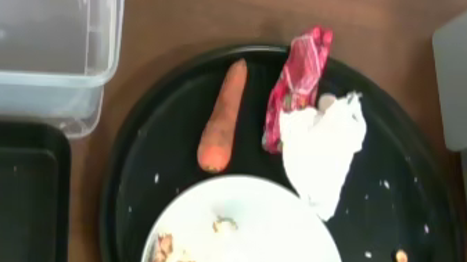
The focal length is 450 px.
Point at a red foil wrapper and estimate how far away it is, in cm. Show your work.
Pixel: (295, 90)
Opposite edges: (275, 84), (316, 95)
Size in pixels = sqrt((316 - 275)^2 + (95 - 84)^2) = 42 px
Actual size ≈ 4.3 cm
Distance from the camera = focal length * actual size / size in pixels = 450 * 4.3 / 42 = 46.1 cm
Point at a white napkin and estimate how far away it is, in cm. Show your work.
Pixel: (323, 133)
Opposite edges: (319, 100), (331, 215)
Size in pixels = sqrt((331 - 319)^2 + (215 - 100)^2) = 116 px
Actual size ≈ 12.1 cm
Distance from the camera = focal length * actual size / size in pixels = 450 * 12.1 / 116 = 46.9 cm
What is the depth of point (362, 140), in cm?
47.9
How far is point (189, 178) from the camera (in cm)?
42.1
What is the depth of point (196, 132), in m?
0.436
